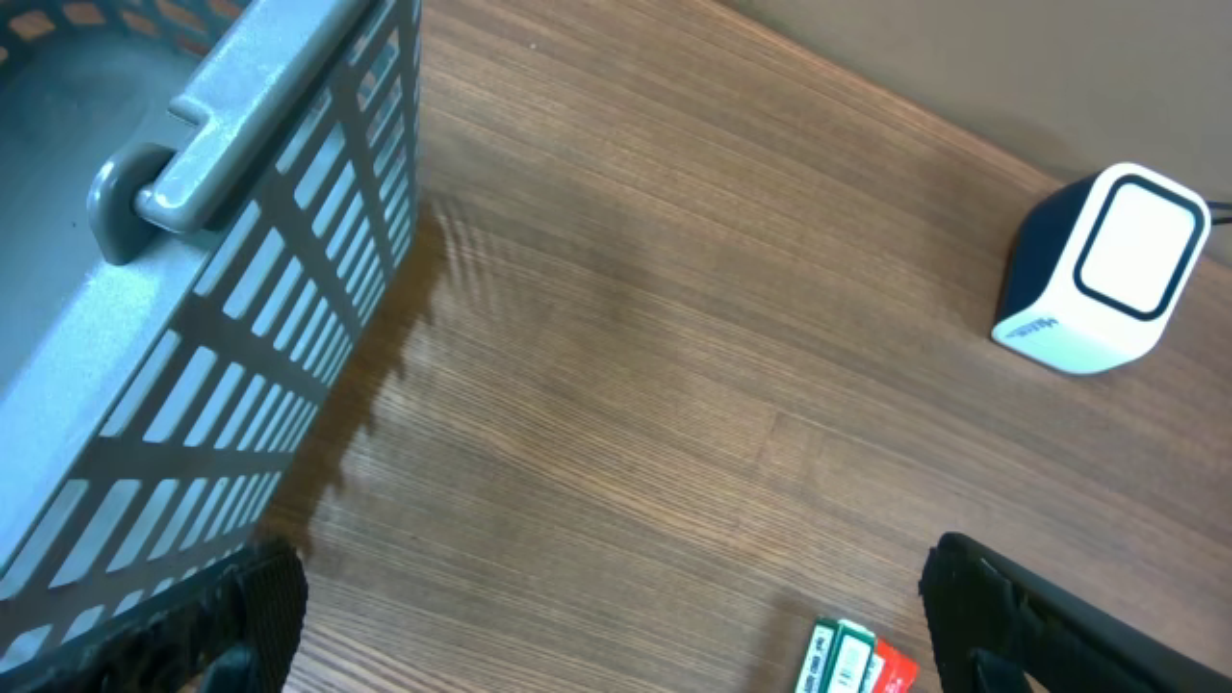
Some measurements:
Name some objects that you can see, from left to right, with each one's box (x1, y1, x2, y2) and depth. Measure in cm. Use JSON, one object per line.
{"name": "gray plastic basket", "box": [0, 0, 420, 672], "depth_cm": 16.5}
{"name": "white and navy cube device", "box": [991, 164, 1211, 375], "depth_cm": 40.2}

